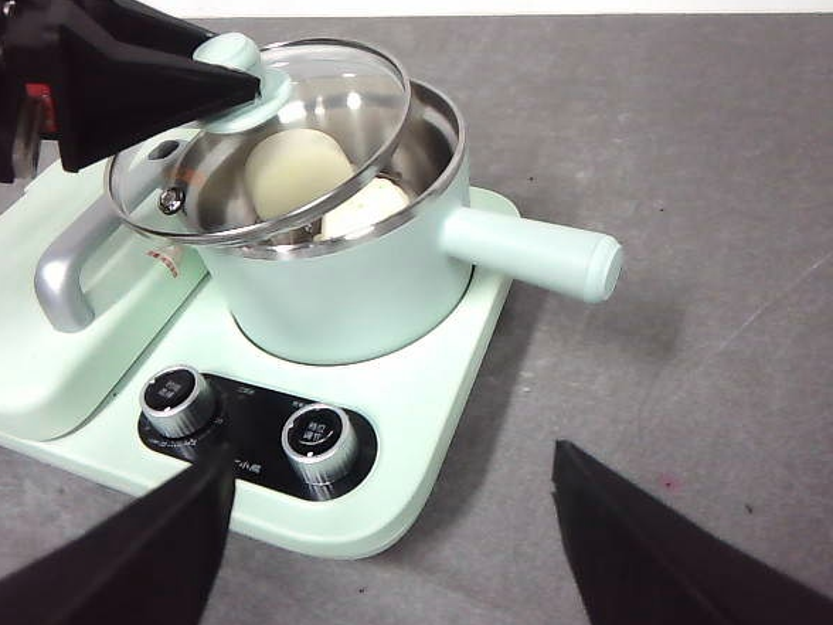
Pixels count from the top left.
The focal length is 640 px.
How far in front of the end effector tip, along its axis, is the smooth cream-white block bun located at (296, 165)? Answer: The smooth cream-white block bun located at (296, 165) lies ahead of the gripper tips, along the gripper axis, by 26.3 centimeters.
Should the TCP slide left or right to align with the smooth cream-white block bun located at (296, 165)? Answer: To center on the smooth cream-white block bun located at (296, 165), the arm must translate left.
